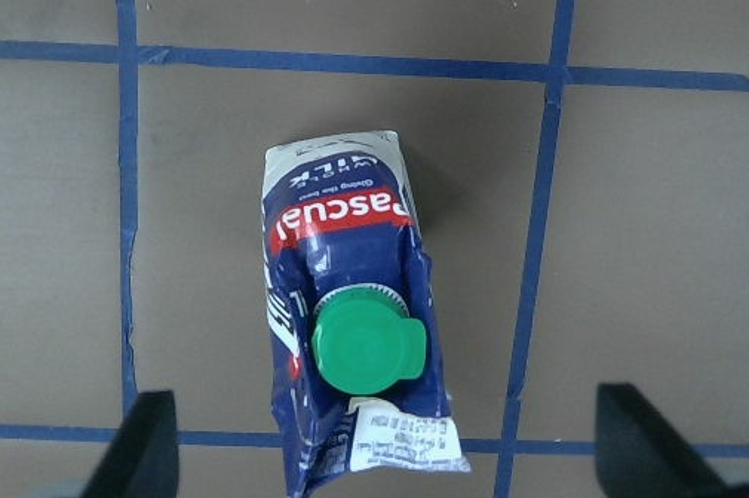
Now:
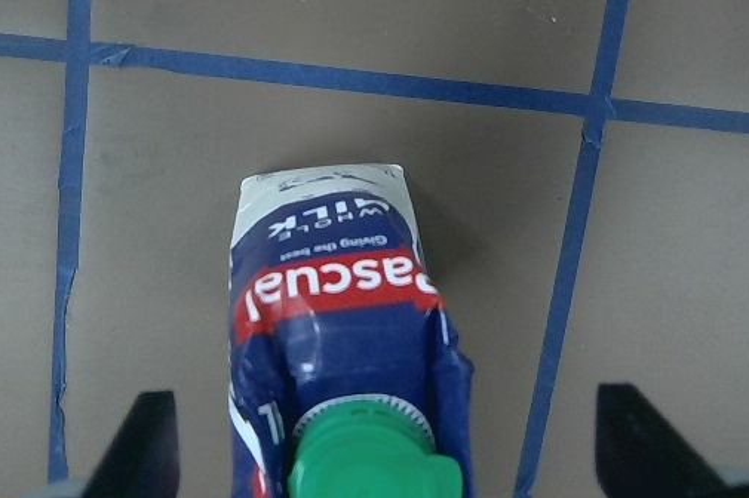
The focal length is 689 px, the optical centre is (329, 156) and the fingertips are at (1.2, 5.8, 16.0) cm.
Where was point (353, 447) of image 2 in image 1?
[353, 315]
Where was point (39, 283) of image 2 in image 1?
[107, 243]
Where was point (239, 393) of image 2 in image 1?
[276, 285]
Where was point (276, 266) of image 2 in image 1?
[296, 204]
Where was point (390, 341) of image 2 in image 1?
[376, 248]
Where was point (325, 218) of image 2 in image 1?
[330, 171]
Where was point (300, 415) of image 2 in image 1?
[317, 300]
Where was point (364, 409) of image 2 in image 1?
[359, 292]
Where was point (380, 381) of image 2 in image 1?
[370, 274]
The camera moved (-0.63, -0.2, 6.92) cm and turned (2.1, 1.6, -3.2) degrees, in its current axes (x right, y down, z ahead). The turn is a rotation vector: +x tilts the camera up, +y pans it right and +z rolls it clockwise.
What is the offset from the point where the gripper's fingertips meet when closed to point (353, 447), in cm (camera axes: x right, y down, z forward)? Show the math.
Match in image 1: (353, 315)
Lens distortion: small
With the camera's turn undone = (353, 315) rotated by (-2.1, -1.6, 3.2) degrees = (324, 342)
Shift in y = 342 - 447 = -105 px
Pixels from centre = 342 - 156 = 186 px
Depth = (focal length · move down - pixels from centre · move ahead) / shift = (689 · (-0.2) - 186 · 6.92) / (-105) = (-137.8 - 1287.12) / (-105) = -1424.92 / (-105) = 13.6 cm
Right of the camera = (x - centre x) · depth / focal length = (353 - 329) · 13.6 / 689 = 0.5 cm
Down from the camera = (y - centre y) · depth / focal length = (447 - 156) · 13.6 / 689 = 5.7 cm
Offset = (right, down, depth) - fingertips = (0.5, 5.7, 13.6) - (1.2, 5.8, 16.0) = (-0.7, -0.1, -2.4) cm
Between the fingers? yes
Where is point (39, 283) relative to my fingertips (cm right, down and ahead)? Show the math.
Match in image 1: (107, 243)
Lens distortion: small
With the camera's turn undone = (107, 243) rotated by (-2.1, -1.6, 3.2) degrees = (79, 256)
Shift in x = 79 - 39 = 40 px
Pixels from centre = 79 - 329 = -250 px
Depth = (focal length · move right - pixels from centre · move ahead) / shift = (689 · (-0.63) - (-250) · 6.92) / 40 = (-434.07 - (-1730)) / 40 = 1295.93 / 40 = 32.4 cm
Right of the camera = (x - centre x) · depth / focal length = (39 - 329) · 32.4 / 689 = -13.6 cm
Down from the camera = (y - centre y) · depth / focal length = (283 - 156) · 32.4 / 689 = 6.0 cm
Offset = (right, down, depth) - fingertips = (-13.6, 6.0, 32.4) - (1.2, 5.8, 16.0) = (-14.8, 0.2, 16.4) cm
Between the fingers? no
